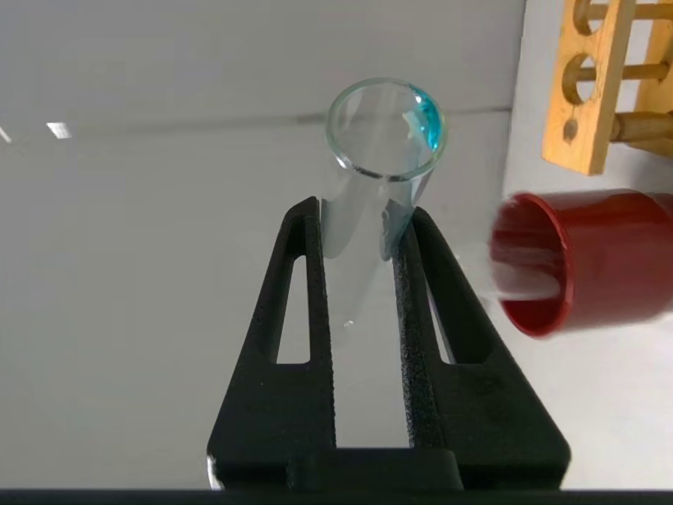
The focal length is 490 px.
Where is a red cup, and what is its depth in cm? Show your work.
Position in the image: (617, 257)
Opposite edges: (593, 191), (614, 324)
Size in pixels = sqrt((614 - 593)^2 + (324 - 191)^2) = 135 px
Physical size: about 7.2 cm
Distance = focal length * physical size / size in pixels = 490 * 7.2 / 135 = 26.1 cm
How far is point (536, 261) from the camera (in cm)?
29.8
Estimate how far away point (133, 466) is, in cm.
53.2
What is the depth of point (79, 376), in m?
0.479
